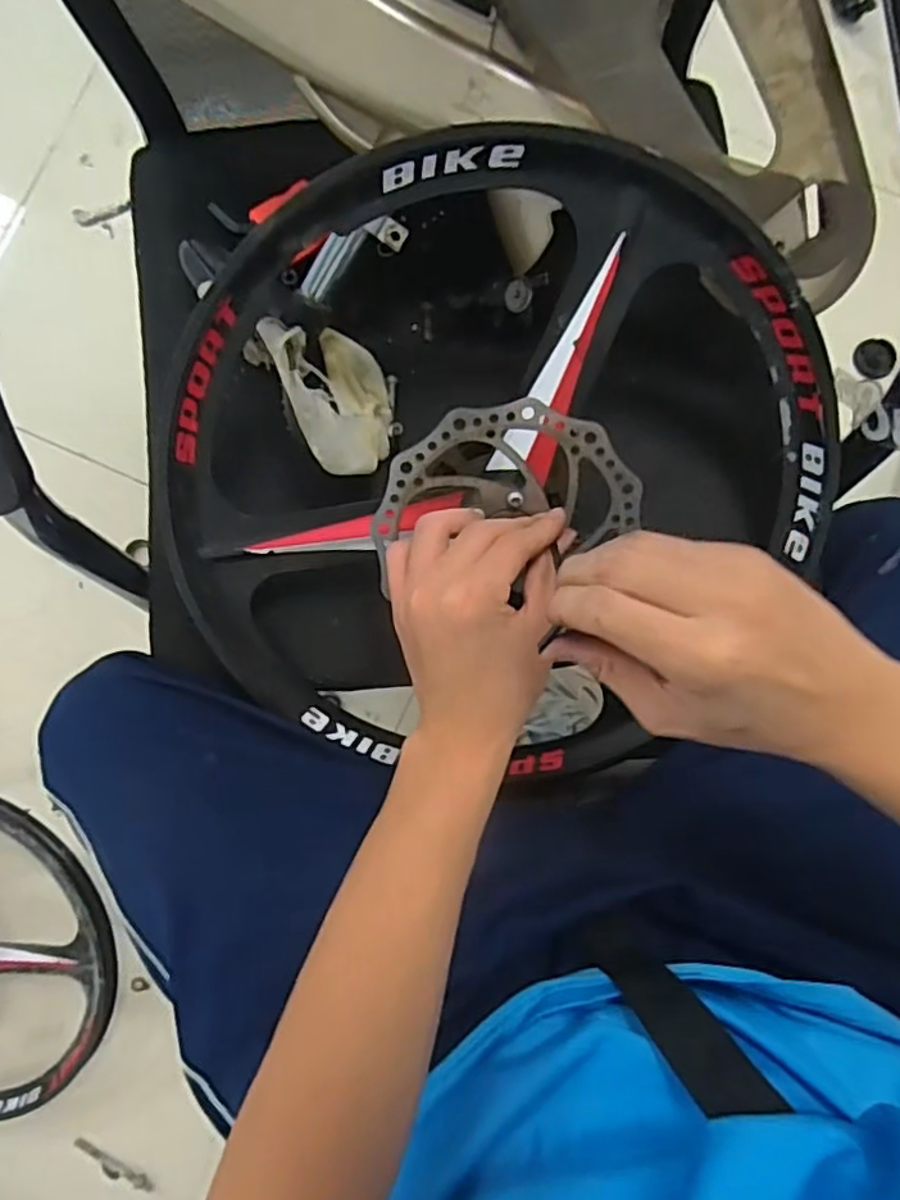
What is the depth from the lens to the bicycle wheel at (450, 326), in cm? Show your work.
Edge pixels: (166, 554), (789, 270)
Actual span across the view ~ 41.1 cm
Span in pixels = sqrt((789 - 166)**2 + (554 - 270)**2) = 685 px
Focal length ~ 720 px
Depth = focal length * actual span / span in pixels = 720 * 41.1 / 685 = 43.2 cm
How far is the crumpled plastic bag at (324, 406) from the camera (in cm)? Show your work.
Edge pixels: (275, 318), (353, 476)
Actual span across the view ~ 12.0 cm
Span in pixels = sqrt((353 - 275)**2 + (476 - 318)**2) = 176 px
Depth = focal length * actual span / span in pixels = 720 * 12.0 / 176 = 49.1 cm
